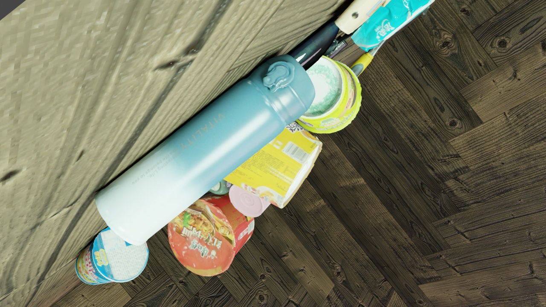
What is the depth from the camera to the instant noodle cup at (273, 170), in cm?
55.4
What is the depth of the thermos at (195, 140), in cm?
36.5
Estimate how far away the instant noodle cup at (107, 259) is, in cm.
68.7
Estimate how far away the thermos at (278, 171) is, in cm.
68.0
